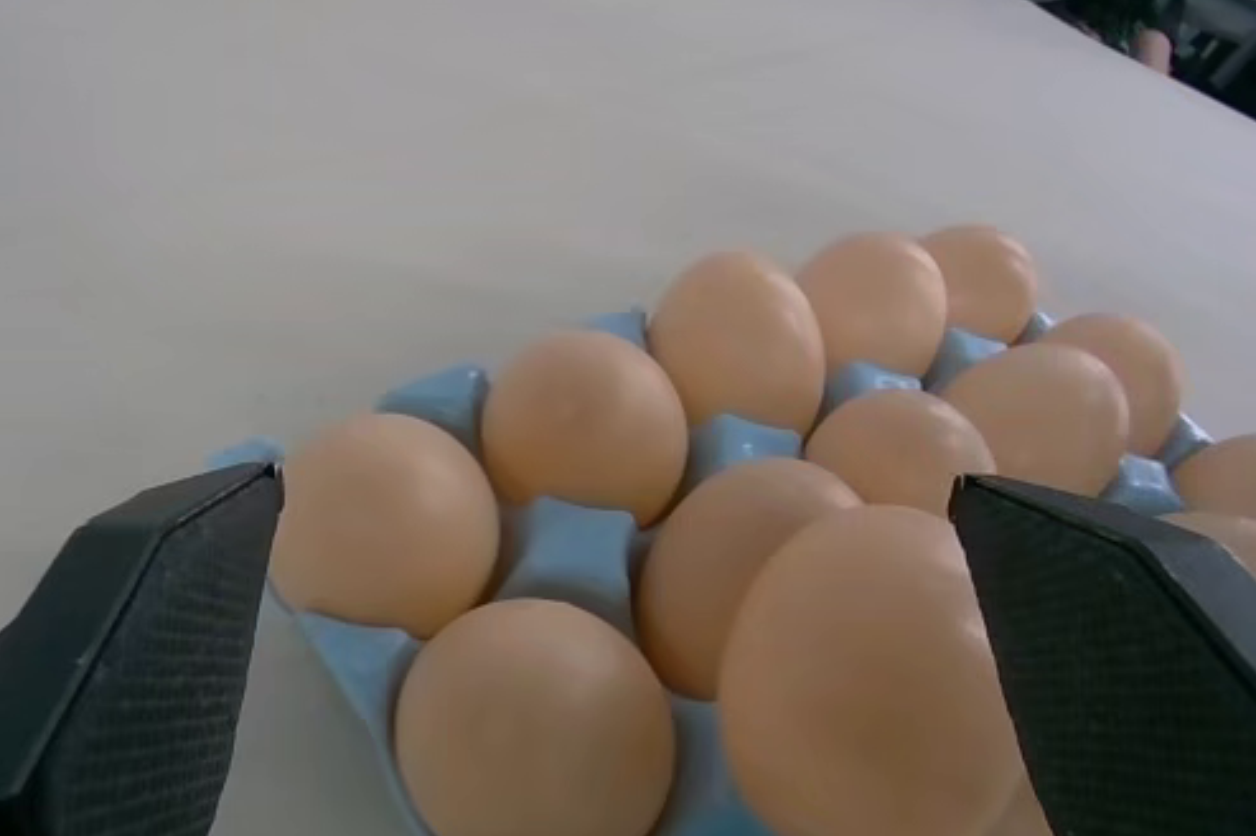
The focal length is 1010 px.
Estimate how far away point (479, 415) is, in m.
0.188
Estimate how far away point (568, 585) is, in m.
0.164
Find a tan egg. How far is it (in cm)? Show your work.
Position in the image: (535, 720)
Endpoints: (406, 677), (661, 804)
Span in the image = √((661 - 406)² + (804 - 677)²) = 285 px
Physical span ≈ 3.9 cm
Depth = focal length · physical span / span in the image = 1010 · 3.9 / 285 = 13.8 cm
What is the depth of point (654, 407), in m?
0.186
